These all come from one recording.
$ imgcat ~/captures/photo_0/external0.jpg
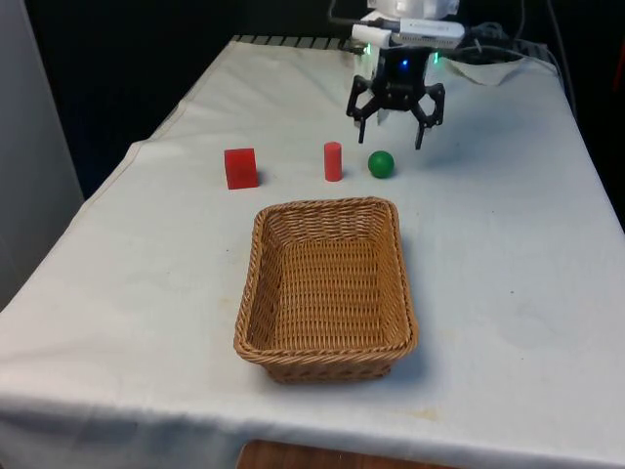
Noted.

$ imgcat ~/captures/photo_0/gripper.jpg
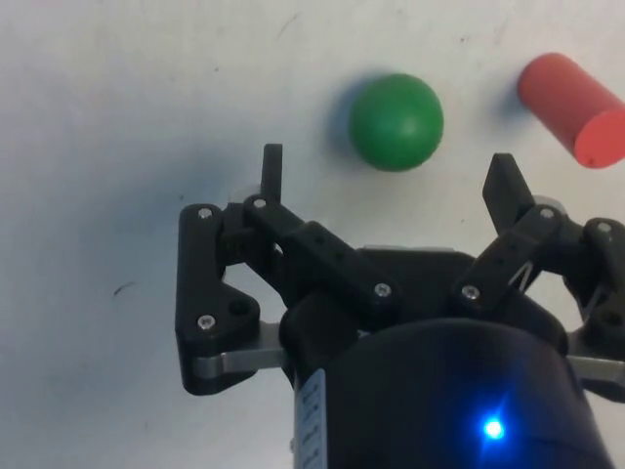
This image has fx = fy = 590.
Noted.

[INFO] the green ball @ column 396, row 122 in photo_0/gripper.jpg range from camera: 25.8 cm
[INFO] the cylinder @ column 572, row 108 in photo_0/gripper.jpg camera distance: 25.5 cm
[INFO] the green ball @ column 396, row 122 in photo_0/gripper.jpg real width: 4.3 cm
